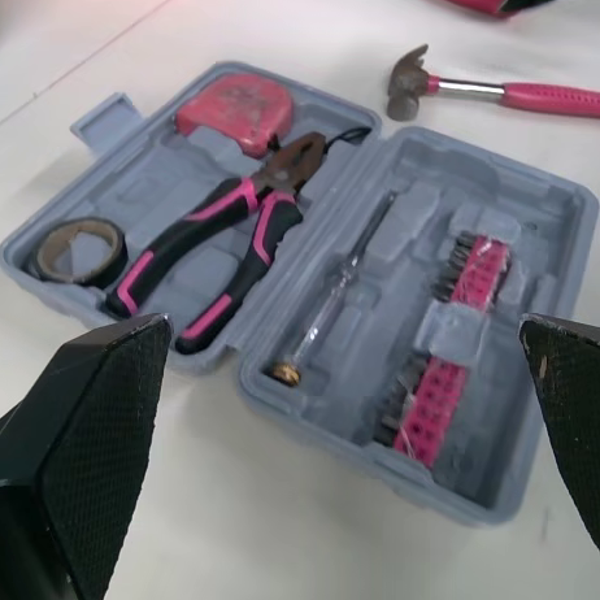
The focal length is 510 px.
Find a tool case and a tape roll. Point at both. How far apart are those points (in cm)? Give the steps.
Tool case: at (152, 172), depth ≈ 28.5 cm
Tape roll: at (57, 243), depth ≈ 25.1 cm
Gap across the image ≈ 5.7 cm
Depth gap = 28.5 − 25.1 = 3.4 cm
Distance = √(gap across the image² + depth gap²) = √(5.7² + 3.4²) = 6.6 cm
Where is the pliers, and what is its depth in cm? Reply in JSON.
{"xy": [270, 188], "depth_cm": 27.6}
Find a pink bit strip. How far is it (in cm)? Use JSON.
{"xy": [244, 188], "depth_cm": 26.8}
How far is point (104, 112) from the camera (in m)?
0.280
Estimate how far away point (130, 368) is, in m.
0.080
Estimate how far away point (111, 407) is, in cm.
7.2
